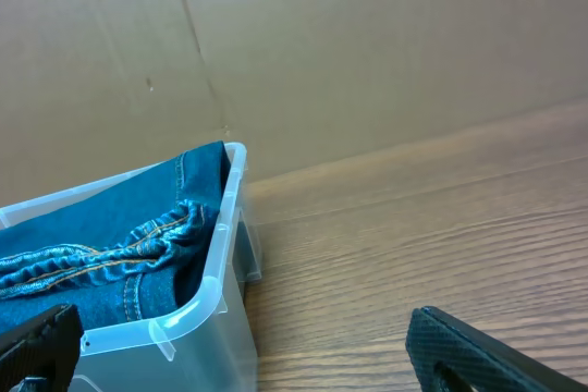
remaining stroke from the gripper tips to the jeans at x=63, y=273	12.9 cm
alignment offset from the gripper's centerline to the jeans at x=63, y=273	12.8 cm to the left, 8.2 cm down
